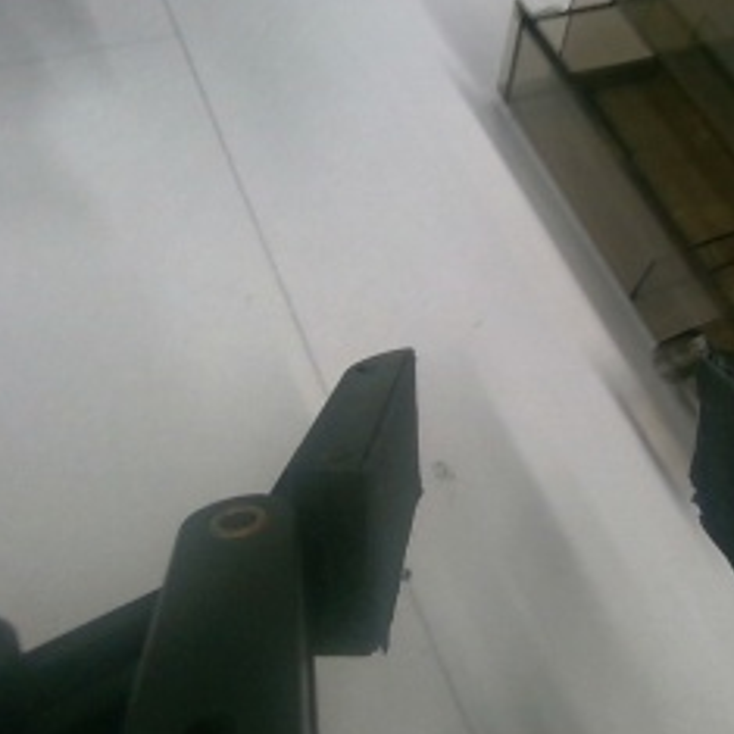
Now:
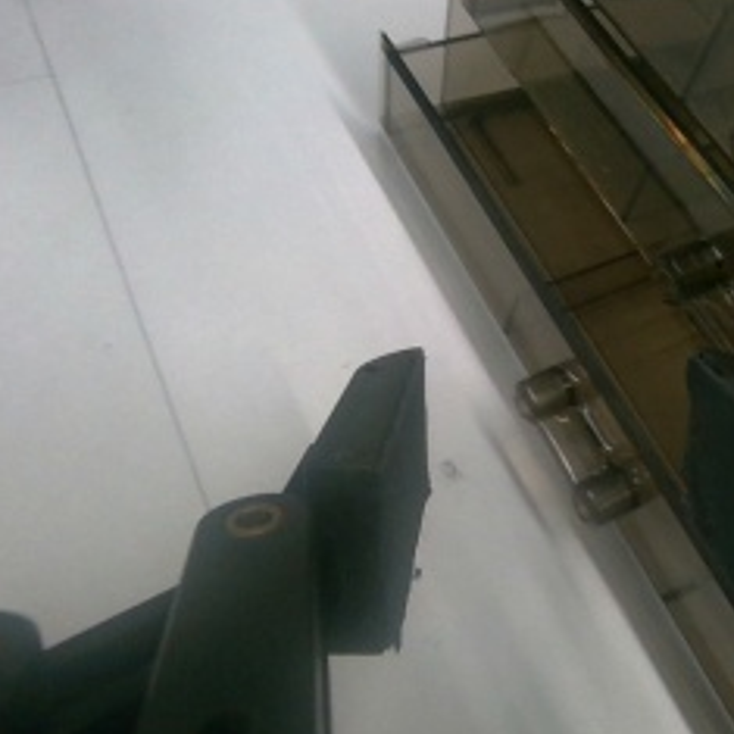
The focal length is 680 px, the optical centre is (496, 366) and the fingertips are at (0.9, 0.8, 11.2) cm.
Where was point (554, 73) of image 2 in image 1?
[688, 43]
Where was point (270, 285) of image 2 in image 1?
[397, 245]
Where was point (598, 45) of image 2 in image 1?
out of view
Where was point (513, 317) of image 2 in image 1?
[647, 280]
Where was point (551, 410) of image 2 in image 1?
[687, 372]
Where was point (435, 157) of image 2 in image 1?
[561, 124]
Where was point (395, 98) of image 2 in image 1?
[521, 65]
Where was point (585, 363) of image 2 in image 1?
out of view
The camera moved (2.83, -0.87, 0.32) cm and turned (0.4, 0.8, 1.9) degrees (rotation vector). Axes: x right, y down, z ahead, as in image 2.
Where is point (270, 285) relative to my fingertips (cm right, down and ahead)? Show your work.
In image 1: (397, 245)
Lens distortion: small
Without the rotation = (397, 245) rotated by (-0.4, -0.8, -1.9) degrees = (384, 253)
Disparity in x = 384 - 270 = 114 px
Pixels from centre = 384 - 496 = -112 px
Depth = (focal length · move right - pixels from centre · move ahead) / disparity = (680 · 2.83 - (-112) · 0.32) / 114 = (1924.4 - (-35.84)) / 114 = 1960.24 / 114 = 17.2 cm
Right of the camera = (x - centre x) · depth / focal length = (270 - 496) · 17.2 / 680 = -5.7 cm
Down from the camera = (y - centre y) · depth / focal length = (285 - 366) · 17.2 / 680 = -2.0 cm
Offset = (right, down, depth) - fingertips = (-5.7, -2.0, 17.2) - (0.9, 0.8, 11.2) = (-6.6, -2.8, 6.0) cm
If I closed now, would that point be between the fingertips? no
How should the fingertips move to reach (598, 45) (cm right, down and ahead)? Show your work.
In image 1: out of view, so can't triangulate
Depth ≈ 13.1 cm
Right of the camera = (x - centre x) · depth / focal length = (598 - 496) · 13.1 / 680 = 2.0 cm
Down from the camera = (y - centre y) · depth / focal length = (45 - 366) · 13.1 / 680 = -6.2 cm
Offset = (right, down, depth) - fingertips = (2.0, -6.2, 13.1) - (0.9, 0.8, 11.2) = (1.1, -7.0, 1.9) cm
If I closed now, would that point be between the fingertips? no
